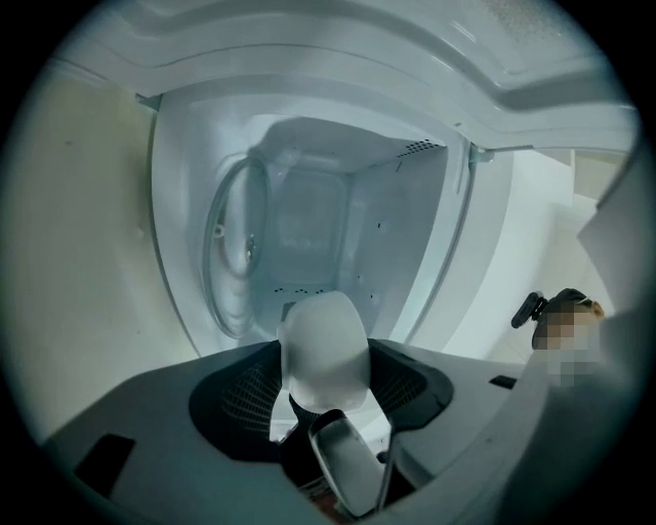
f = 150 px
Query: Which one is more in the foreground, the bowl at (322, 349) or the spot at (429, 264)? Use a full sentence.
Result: For the bowl at (322, 349) versus the spot at (429, 264), closer to the camera is the bowl at (322, 349).
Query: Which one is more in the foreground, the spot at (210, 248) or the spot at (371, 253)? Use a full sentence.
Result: For the spot at (210, 248) versus the spot at (371, 253), closer to the camera is the spot at (210, 248).
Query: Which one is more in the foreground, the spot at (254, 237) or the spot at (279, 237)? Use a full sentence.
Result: For the spot at (254, 237) versus the spot at (279, 237), closer to the camera is the spot at (254, 237).
